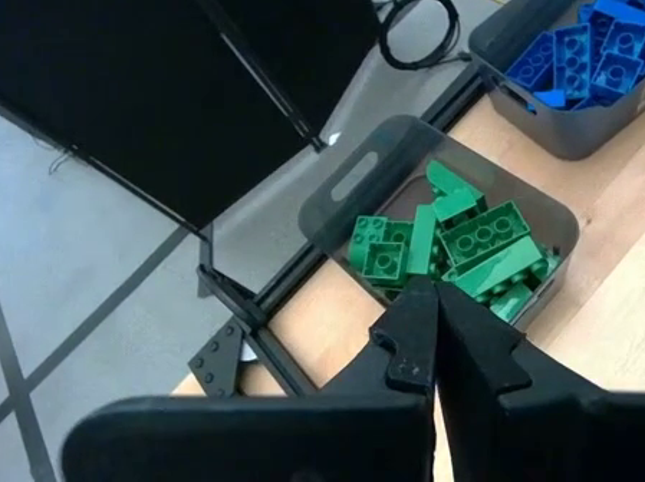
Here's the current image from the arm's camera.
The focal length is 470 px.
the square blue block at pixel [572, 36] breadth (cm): 3
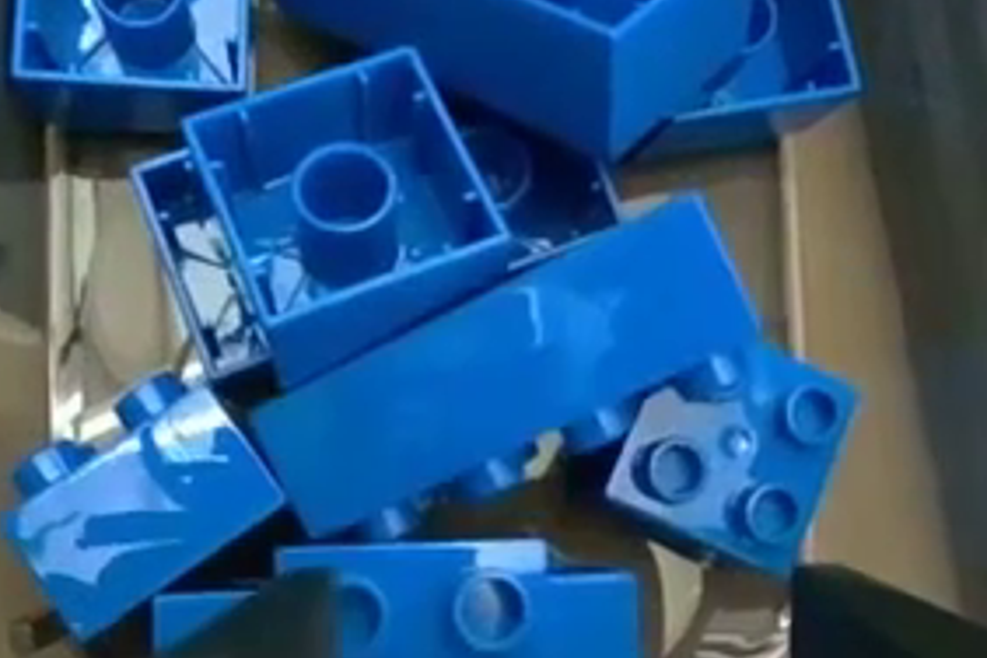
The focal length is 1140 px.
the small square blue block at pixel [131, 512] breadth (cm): 2
